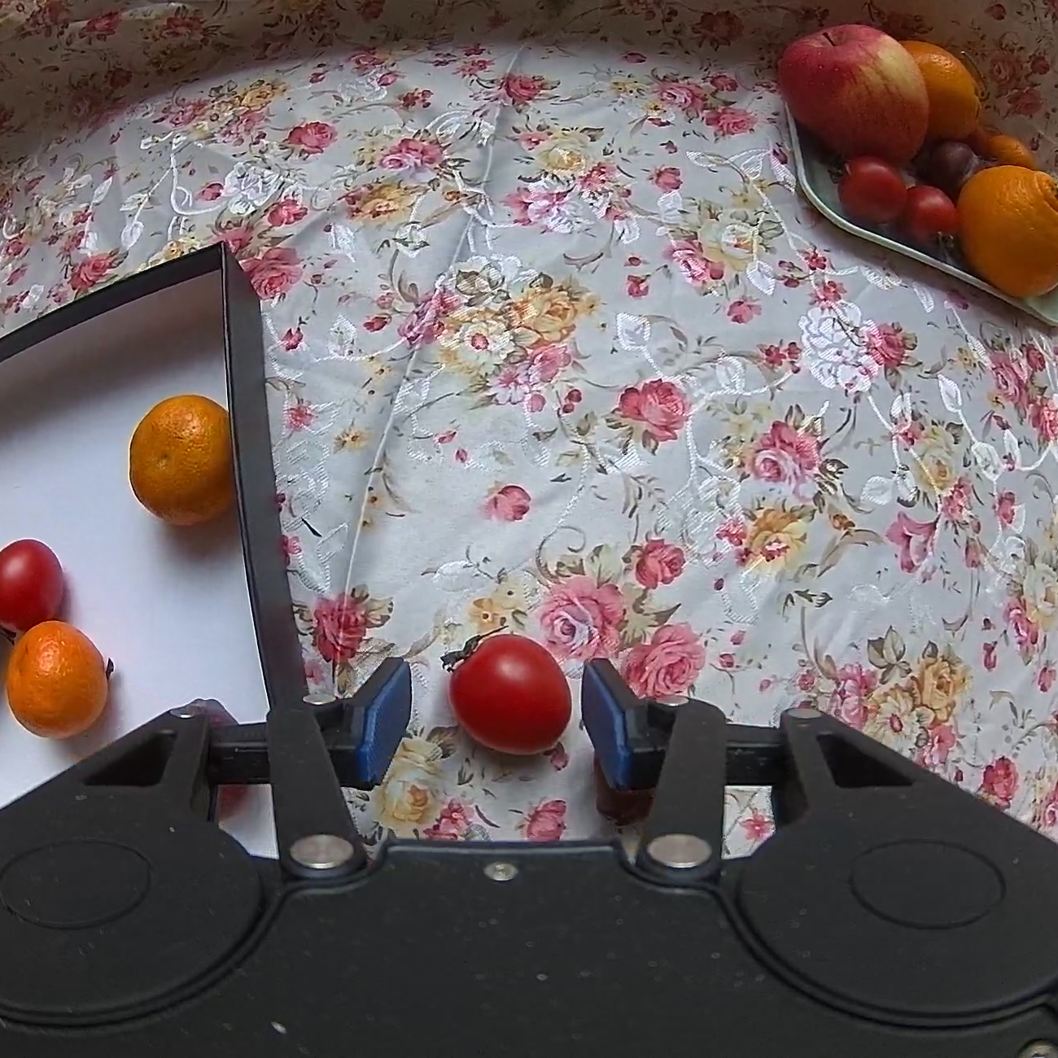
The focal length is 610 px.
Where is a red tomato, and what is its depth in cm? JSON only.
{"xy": [510, 694], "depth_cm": 16.1}
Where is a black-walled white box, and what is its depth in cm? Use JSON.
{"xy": [250, 456], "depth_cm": 17.1}
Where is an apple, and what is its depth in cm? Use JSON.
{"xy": [854, 90], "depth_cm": 17.5}
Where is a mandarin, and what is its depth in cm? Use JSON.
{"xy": [182, 458], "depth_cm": 16.4}
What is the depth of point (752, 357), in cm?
20.6
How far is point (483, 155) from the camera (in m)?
0.223
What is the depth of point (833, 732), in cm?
8.4
